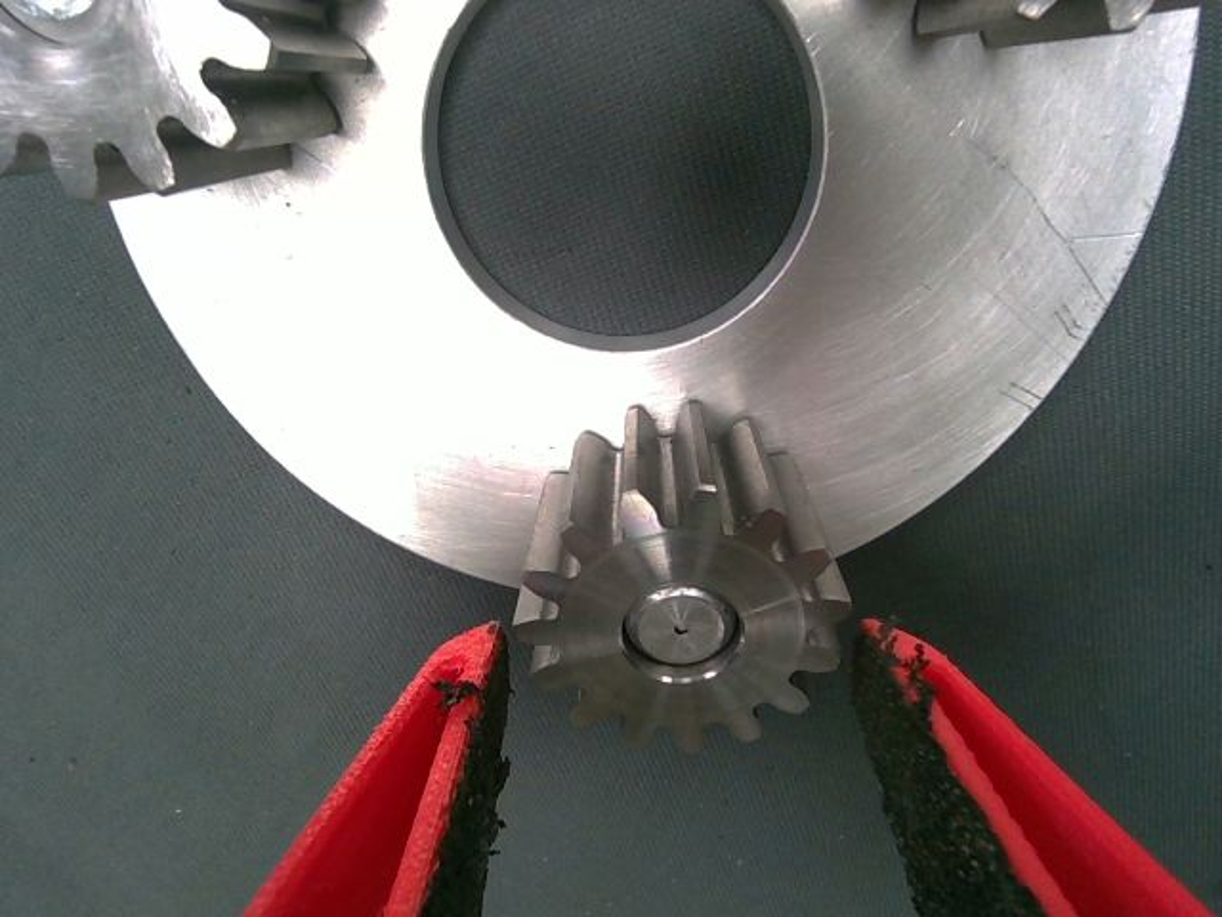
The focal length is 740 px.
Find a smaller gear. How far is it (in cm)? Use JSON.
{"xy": [684, 591], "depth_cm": 8.7}
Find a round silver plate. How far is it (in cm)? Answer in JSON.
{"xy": [965, 243], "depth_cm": 9.5}
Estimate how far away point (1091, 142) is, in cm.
8.9
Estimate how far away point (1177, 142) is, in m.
0.096
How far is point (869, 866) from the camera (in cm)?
15.9
